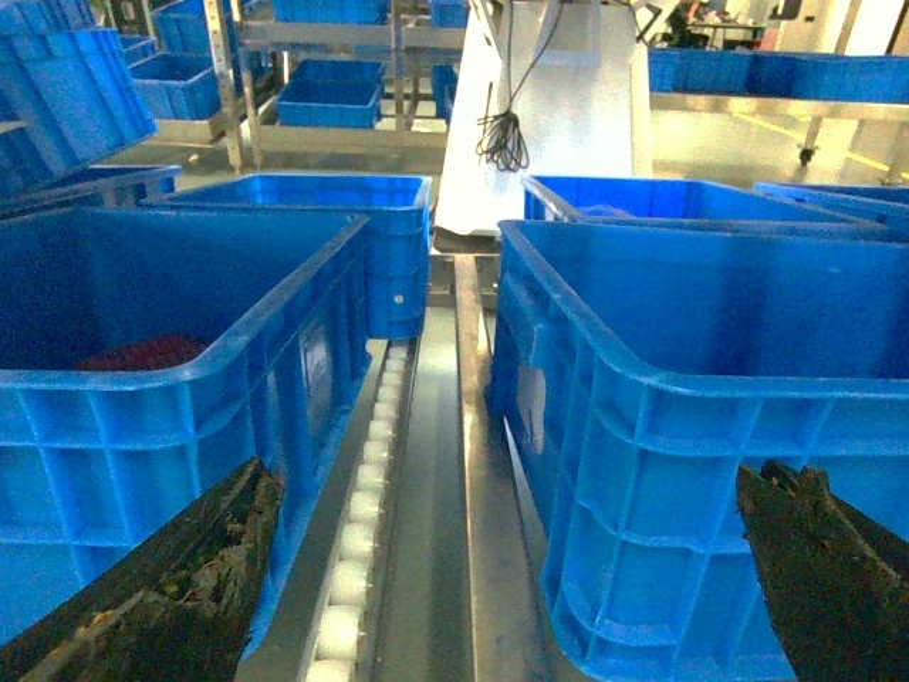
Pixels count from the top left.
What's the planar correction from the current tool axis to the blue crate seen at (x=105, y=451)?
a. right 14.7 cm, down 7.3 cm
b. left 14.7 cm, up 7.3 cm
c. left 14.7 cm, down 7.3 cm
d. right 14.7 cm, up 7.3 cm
c
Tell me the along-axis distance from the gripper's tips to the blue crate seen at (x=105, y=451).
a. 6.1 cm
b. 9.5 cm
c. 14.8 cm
b
